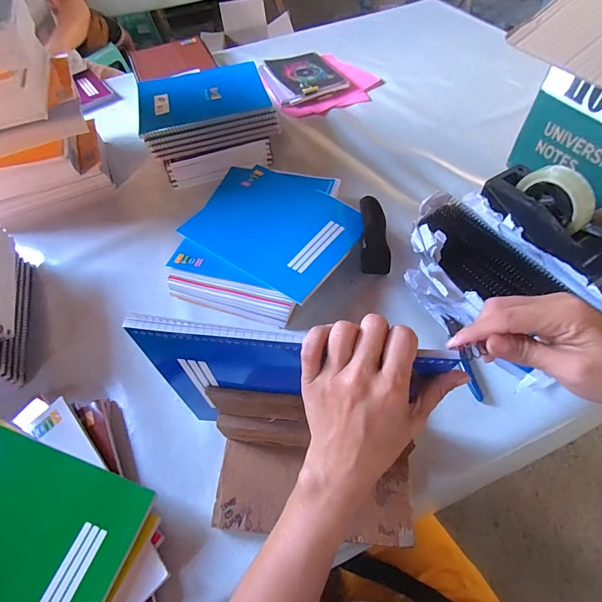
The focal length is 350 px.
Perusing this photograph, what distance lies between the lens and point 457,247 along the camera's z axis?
528 mm

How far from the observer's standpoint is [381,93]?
839 millimetres

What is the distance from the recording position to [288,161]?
721 millimetres

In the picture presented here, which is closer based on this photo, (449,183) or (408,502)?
(408,502)

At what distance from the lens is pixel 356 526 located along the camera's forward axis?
1.153 ft

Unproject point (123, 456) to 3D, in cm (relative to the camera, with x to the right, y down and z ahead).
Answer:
(-21.2, 18.6, 41.6)

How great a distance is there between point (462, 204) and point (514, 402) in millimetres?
310

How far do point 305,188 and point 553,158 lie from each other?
1.335 feet

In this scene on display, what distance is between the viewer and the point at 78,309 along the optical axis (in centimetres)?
56.2

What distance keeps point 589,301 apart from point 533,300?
1.048 feet

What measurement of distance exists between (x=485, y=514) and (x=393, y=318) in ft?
2.897

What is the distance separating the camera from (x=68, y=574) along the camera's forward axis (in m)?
0.319

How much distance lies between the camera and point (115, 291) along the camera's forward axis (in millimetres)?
586

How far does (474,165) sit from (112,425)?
2.411 ft

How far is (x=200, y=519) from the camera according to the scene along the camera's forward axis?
0.382 m

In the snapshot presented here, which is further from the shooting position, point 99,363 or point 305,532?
point 99,363

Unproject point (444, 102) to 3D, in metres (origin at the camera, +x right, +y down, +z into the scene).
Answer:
(0.333, -0.460, 0.808)

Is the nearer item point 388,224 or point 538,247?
point 538,247

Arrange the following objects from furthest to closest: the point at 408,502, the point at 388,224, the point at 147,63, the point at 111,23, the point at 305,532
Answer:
the point at 111,23 → the point at 147,63 → the point at 388,224 → the point at 408,502 → the point at 305,532

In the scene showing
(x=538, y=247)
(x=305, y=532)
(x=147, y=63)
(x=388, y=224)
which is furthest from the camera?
(x=147, y=63)

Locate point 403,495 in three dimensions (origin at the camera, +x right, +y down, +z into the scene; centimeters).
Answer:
(10.7, 20.3, 36.4)

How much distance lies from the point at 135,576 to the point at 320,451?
24.8 cm

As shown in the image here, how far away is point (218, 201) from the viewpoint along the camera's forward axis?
23.09 inches
